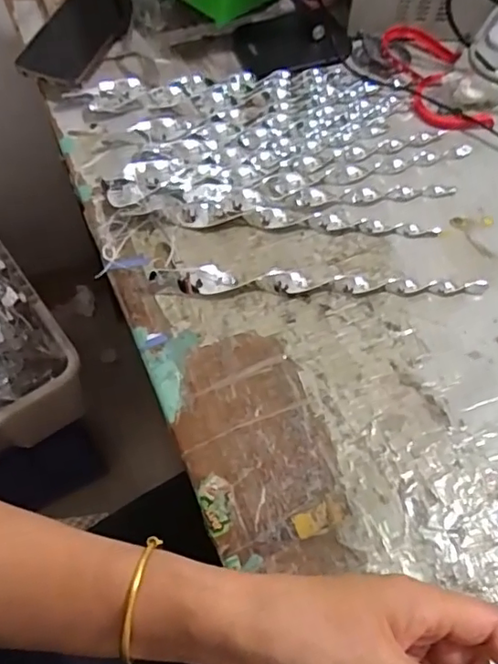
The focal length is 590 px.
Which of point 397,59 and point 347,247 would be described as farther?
point 397,59

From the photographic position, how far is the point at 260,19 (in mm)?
691

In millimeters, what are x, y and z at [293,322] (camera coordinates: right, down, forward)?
(39, -7, 510)

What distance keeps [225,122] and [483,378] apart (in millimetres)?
346

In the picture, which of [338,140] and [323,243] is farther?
[338,140]

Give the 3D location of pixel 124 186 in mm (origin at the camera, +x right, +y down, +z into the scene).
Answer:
(-113, -131, 563)

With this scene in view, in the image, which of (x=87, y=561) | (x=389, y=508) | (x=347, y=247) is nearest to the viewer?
(x=87, y=561)

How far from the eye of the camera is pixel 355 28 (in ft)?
2.24

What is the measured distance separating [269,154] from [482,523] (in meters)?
0.38

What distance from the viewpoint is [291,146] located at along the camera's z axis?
1.959ft

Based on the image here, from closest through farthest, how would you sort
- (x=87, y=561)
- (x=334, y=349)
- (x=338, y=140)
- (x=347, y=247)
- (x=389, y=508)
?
(x=87, y=561) → (x=389, y=508) → (x=334, y=349) → (x=347, y=247) → (x=338, y=140)

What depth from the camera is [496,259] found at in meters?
0.54

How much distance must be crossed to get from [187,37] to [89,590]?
59.9cm

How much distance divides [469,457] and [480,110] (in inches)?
14.88

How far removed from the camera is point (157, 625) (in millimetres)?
251

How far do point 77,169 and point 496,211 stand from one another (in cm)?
40.4

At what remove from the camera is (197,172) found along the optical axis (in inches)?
22.55

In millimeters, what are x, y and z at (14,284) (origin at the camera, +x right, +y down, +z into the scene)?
(-325, -63, 842)

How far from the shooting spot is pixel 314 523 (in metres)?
0.42

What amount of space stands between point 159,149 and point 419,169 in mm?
253

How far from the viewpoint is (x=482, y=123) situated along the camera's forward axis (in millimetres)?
619

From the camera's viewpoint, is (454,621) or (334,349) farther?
(334,349)

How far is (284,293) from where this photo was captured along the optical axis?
52.0 centimetres
